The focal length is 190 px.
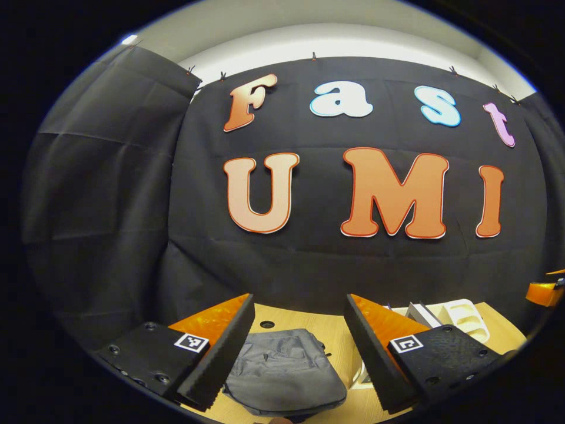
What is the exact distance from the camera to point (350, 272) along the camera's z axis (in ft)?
1.94

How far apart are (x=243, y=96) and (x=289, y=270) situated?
2.859 ft

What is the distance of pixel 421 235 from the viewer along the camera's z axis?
0.49m

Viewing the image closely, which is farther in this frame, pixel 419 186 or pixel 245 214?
pixel 245 214

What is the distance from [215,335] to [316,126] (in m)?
0.68

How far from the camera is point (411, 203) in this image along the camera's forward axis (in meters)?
0.49

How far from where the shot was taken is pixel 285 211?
638mm

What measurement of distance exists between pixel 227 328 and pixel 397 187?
0.59 metres

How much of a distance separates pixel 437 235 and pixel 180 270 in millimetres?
1109

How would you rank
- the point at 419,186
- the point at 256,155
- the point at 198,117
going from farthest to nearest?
the point at 198,117
the point at 256,155
the point at 419,186

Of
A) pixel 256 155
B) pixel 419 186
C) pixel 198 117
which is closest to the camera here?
pixel 419 186

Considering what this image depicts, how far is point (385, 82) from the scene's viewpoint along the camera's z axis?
0.49m

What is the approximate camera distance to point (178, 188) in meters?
0.81

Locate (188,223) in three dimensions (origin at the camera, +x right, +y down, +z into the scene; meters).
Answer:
(-0.433, 0.058, 0.790)

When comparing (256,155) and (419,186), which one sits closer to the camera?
(419,186)

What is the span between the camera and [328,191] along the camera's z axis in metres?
0.59

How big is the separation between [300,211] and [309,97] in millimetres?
504

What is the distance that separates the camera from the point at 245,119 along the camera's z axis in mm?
693

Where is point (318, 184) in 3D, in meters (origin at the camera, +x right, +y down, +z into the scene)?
(0.115, -0.104, 0.597)

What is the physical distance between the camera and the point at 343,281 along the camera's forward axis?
1.986 feet

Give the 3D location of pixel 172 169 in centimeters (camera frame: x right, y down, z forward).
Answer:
(-57.5, -25.0, 83.5)

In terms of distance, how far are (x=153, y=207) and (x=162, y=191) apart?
106 millimetres
